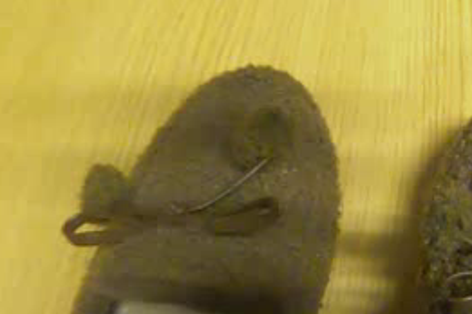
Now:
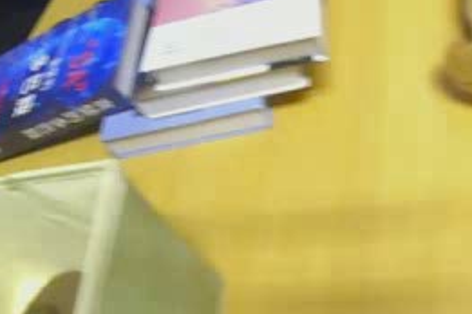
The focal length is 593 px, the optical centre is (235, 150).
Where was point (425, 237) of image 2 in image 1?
[143, 40]
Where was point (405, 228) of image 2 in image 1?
[123, 30]
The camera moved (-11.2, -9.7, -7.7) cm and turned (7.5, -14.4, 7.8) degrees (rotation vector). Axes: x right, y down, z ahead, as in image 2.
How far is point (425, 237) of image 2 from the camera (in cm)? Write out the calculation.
Match in image 1: (143, 40)
Lens distortion: too large to triangulate
Estimated depth ~ 41.0 cm
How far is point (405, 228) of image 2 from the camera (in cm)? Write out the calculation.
Match in image 1: (123, 30)
Lens distortion: too large to triangulate
Estimated depth ~ 42.2 cm
